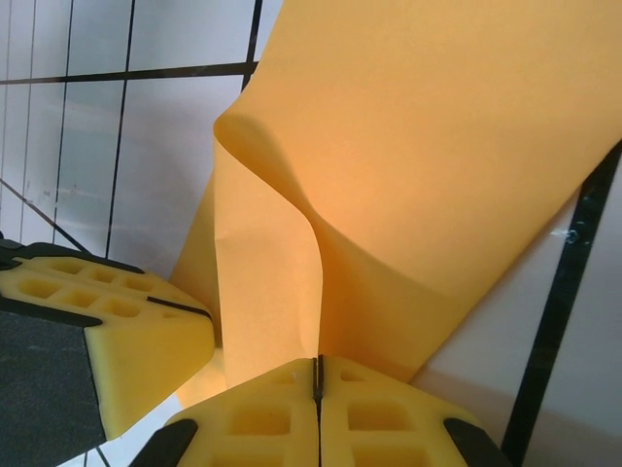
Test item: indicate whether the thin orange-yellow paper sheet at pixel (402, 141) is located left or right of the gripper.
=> Right.
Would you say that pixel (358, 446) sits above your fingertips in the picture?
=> No.
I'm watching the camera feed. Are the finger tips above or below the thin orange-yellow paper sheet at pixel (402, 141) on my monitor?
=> Below.
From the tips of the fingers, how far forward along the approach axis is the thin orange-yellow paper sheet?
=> Roughly 1.9 centimetres.
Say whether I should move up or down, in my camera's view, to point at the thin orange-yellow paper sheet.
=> Up.
